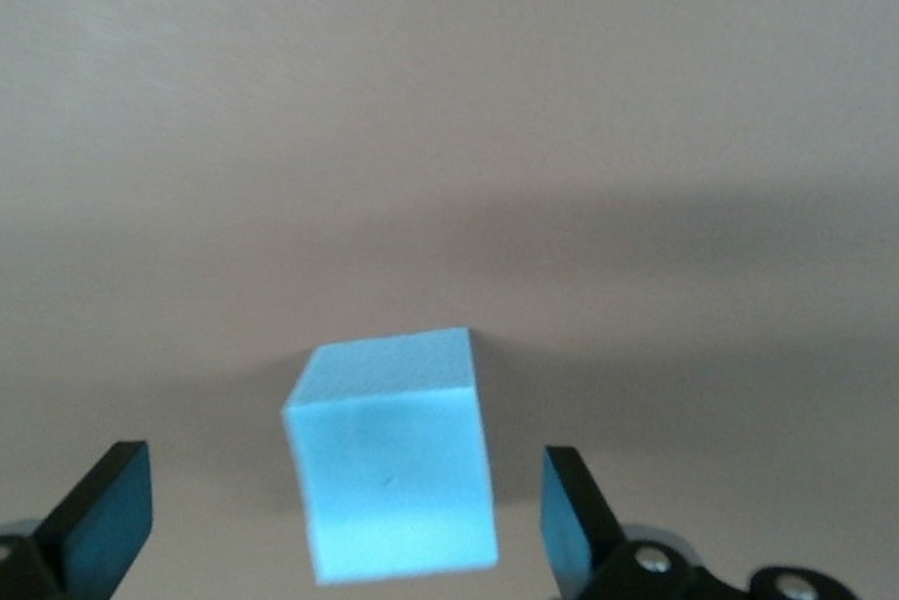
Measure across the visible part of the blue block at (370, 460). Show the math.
Physical size ≈ 5.7 cm
Edge pixels: (297, 470), (485, 446)
Size in pixels = √((485 − 297)² + (470 − 446)²) = 190 px
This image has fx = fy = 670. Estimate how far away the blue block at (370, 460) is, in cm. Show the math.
Distance from the camera = focal length × physical size ÷ size in pixels = 670 × 5.7 ÷ 190 = 20.1 cm
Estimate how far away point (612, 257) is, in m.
0.250
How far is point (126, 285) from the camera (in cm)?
26.1
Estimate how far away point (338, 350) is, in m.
0.251
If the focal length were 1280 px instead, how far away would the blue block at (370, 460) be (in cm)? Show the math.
Distance from the camera = focal length × physical size ÷ size in pixels = 1280 × 5.7 ÷ 190 = 38.4 cm
